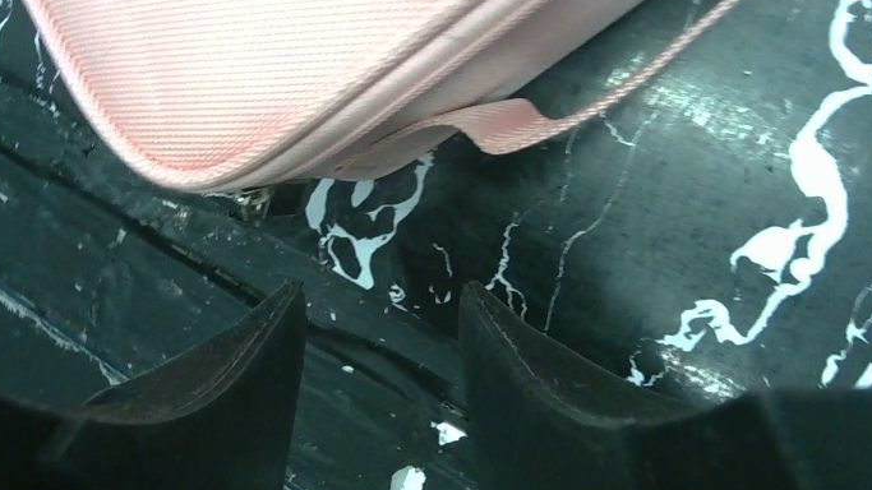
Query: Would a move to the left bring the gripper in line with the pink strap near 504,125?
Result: No
